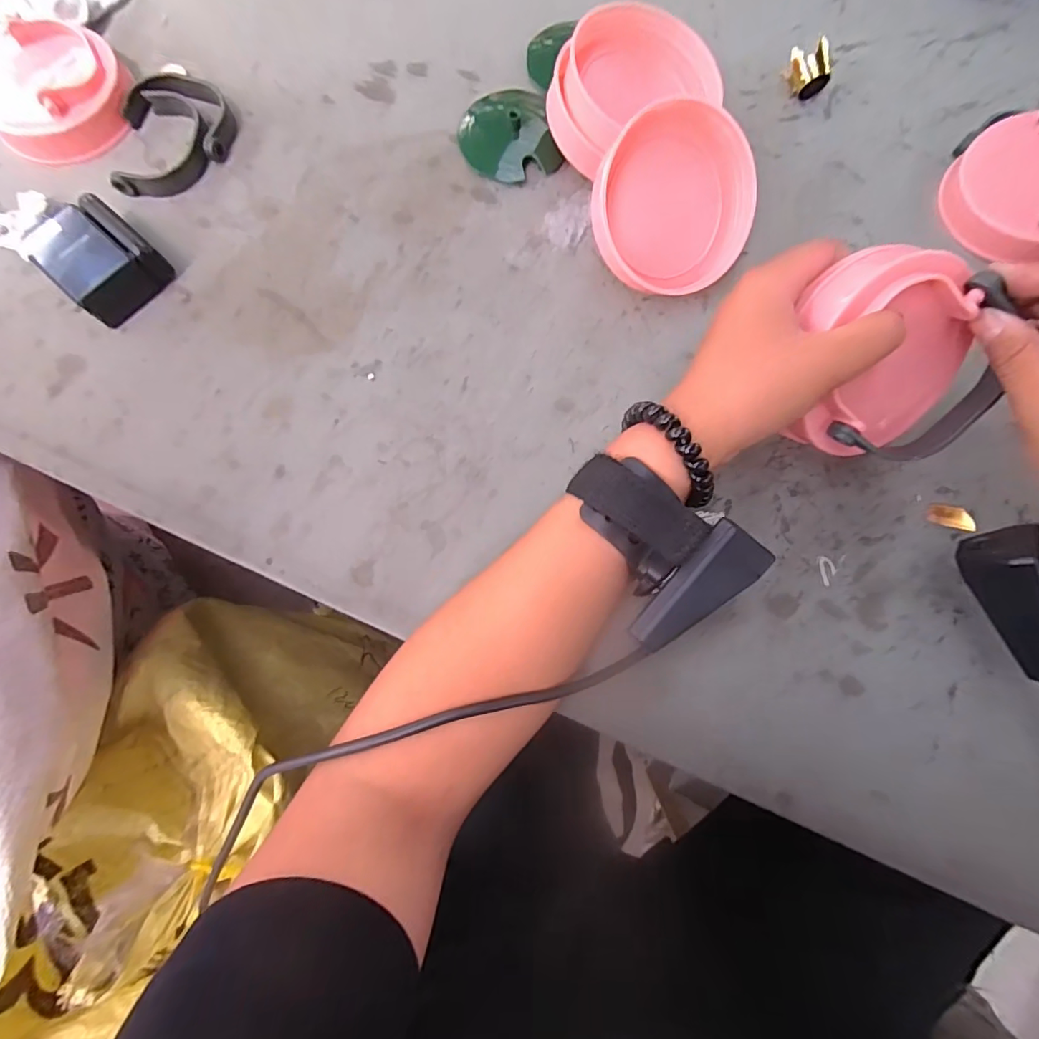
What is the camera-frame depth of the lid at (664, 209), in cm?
28.9
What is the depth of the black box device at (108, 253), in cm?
31.3
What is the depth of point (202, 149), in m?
0.334
